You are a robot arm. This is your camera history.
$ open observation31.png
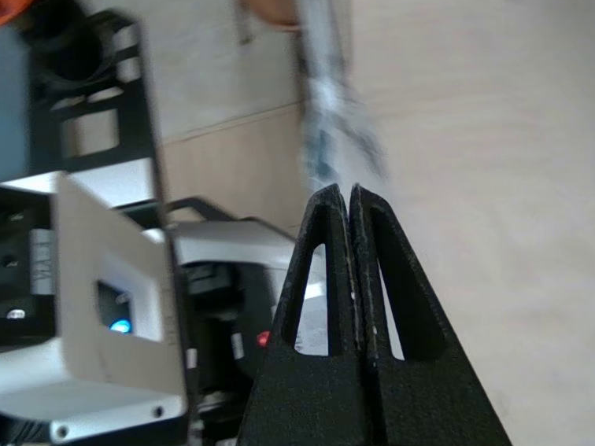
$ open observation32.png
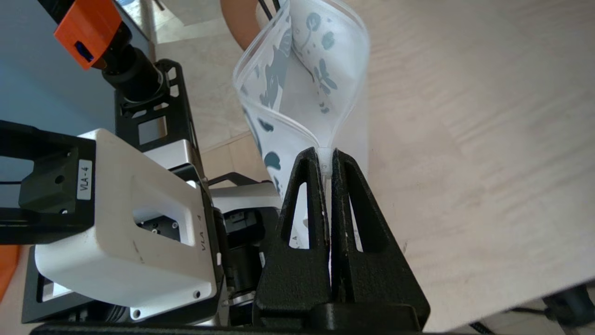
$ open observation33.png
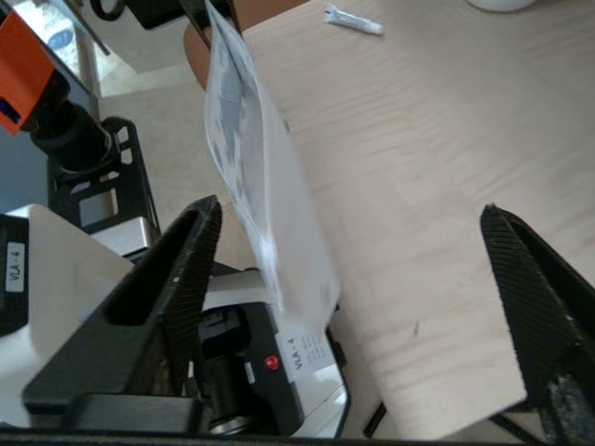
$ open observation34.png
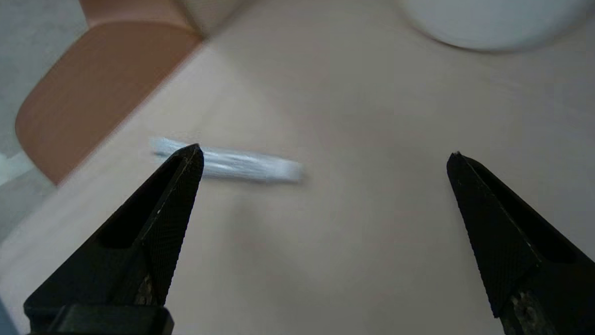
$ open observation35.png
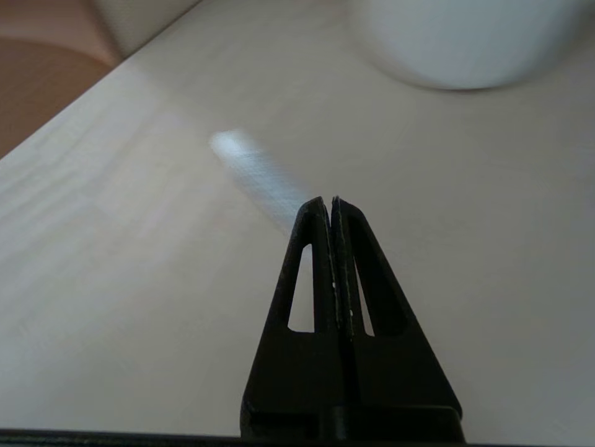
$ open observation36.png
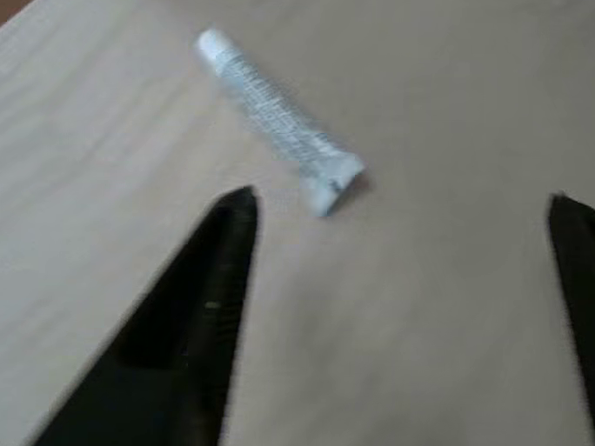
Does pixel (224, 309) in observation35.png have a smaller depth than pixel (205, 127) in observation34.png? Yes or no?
Yes.
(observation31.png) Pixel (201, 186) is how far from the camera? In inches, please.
53 inches.
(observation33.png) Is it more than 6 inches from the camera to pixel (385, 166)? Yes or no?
Yes.
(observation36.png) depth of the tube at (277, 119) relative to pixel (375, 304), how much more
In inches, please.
1 inch.
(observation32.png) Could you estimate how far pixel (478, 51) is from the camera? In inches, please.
13 inches.
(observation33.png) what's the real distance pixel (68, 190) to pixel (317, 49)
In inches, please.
19 inches.
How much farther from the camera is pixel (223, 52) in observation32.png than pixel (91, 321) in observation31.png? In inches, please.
53 inches.
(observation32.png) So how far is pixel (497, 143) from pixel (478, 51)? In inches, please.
4 inches.
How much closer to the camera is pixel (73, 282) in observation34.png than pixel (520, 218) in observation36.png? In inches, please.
4 inches.
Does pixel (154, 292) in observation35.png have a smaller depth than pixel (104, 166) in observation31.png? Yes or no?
Yes.
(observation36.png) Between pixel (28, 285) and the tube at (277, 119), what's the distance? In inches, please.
4 inches.
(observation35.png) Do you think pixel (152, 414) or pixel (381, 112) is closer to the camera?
Pixel (152, 414).
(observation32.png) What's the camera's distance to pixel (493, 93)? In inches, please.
12 inches.
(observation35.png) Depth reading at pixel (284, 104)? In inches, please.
9 inches.
